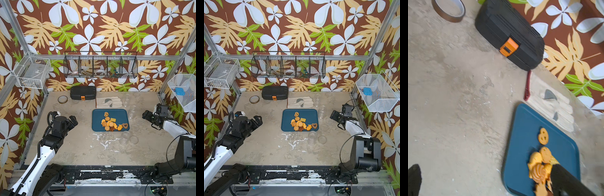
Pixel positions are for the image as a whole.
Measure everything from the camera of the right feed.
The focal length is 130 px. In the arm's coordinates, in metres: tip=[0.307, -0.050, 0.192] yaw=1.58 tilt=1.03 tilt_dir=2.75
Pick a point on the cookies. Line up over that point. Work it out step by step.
Cookies: at (539, 165)
Where the gripper would land: (431, 167)
Offset right in the picture ≈ 0.256 m
Offset up in the picture ≈ 0.003 m
Picture right, in the arm's axes = (cos(yaw), sin(yaw)) = (cos(1.58), sin(1.58)) = (-0.009, 1.000)
Picture up, in the arm's axes = (-sin(yaw), cos(yaw)) = (-1.000, -0.009)
Move = offset right × picture right + offset up × picture up = 0.256 × (-0.009, 1.000) + 0.003 × (-1.000, -0.009) = (-0.005, 0.256) m
Goal = tip + move = (0.307, -0.050) + (-0.005, 0.256) = (0.302, 0.206) m
Length of the move = √((-0.005)² + 0.256²) = 0.256 m
Lined up to begin with (within 0.02 m)? 0.256 ≥ 0.02, so no
